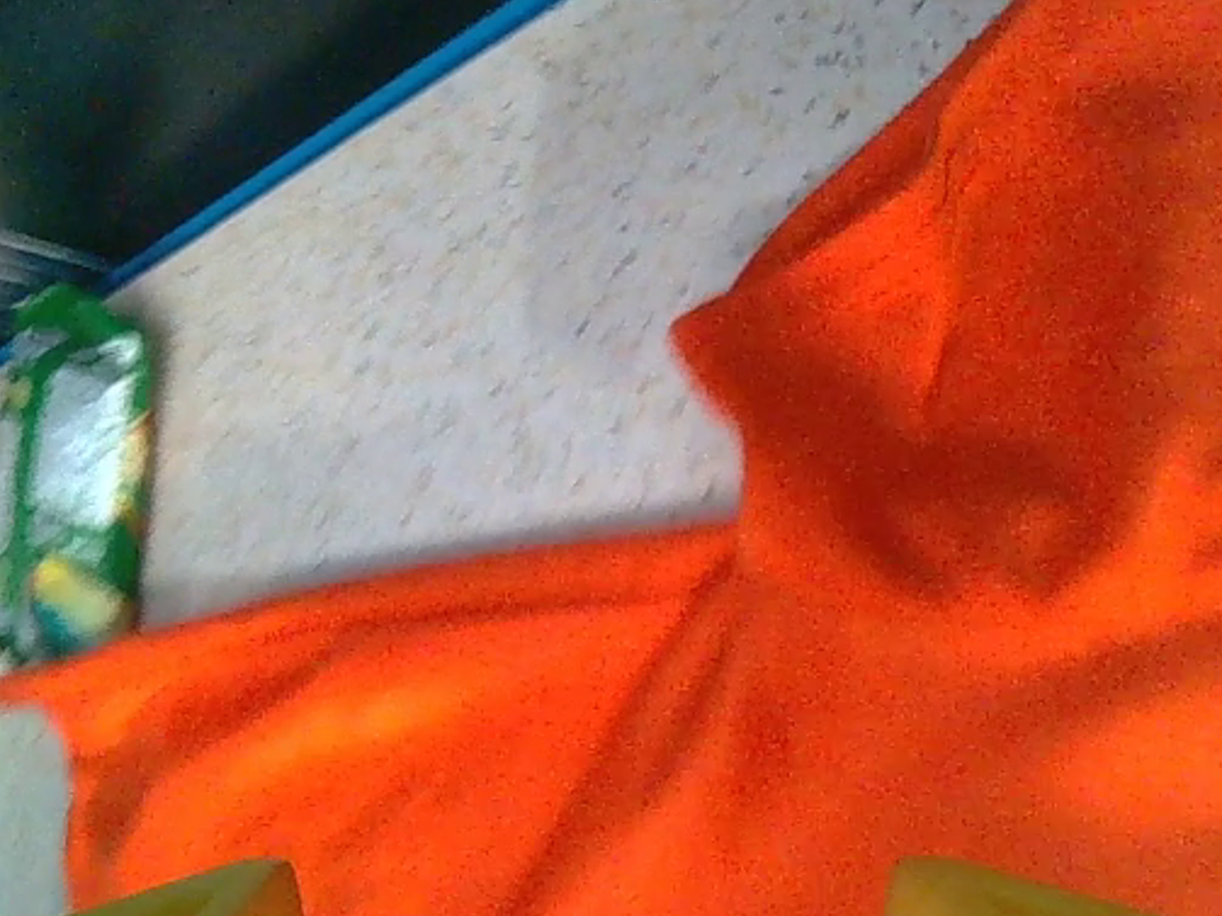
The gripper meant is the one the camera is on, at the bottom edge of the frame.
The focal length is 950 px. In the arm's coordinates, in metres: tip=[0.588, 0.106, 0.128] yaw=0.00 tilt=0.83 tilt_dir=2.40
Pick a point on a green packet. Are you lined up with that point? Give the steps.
Green packet: pixel (74, 421)
Where the gripper would land, going straight down: (950, 764)
Offset right in the picture ≈ -0.328 m
Offset up in the picture ≈ 0.107 m
Picture right, in the arm's axes = (cos(yaw), sin(yaw)) = (cos(0.00), sin(0.00)) = (1.000, 0.000)
Picture up, in the arm's axes = (-sin(yaw), cos(yaw)) = (0.000, 1.000)
Move = offset right × picture right + offset up × picture up = -0.328 × (1.000, 0.000) + 0.107 × (0.000, 1.000) = (-0.328, 0.107) m
New position = tip + move = (0.588, 0.106) + (-0.328, 0.107) = (0.260, 0.213) m
Distance to move = √((-0.328)² + 0.107²) = 0.345 m
Lined up (within 0.02 m)? 0.345 ≥ 0.02, so no
